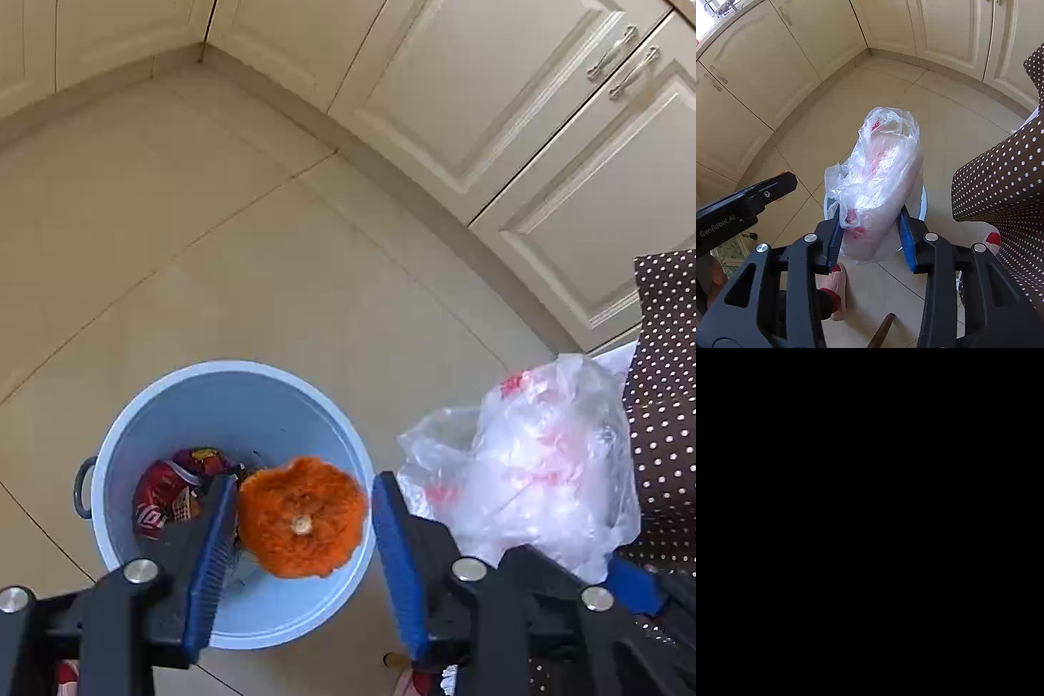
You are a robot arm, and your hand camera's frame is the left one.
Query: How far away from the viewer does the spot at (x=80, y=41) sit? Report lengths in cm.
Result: 58.5 centimeters.
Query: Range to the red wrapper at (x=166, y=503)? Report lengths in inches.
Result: 19.0 inches.
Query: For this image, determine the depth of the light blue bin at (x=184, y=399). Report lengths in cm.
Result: 38.2 centimeters.
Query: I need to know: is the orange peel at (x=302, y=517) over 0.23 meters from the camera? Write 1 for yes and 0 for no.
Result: 0
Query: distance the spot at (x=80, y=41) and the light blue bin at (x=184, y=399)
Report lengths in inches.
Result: 30.7 inches.
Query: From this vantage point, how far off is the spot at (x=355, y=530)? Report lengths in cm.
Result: 11.0 centimeters.
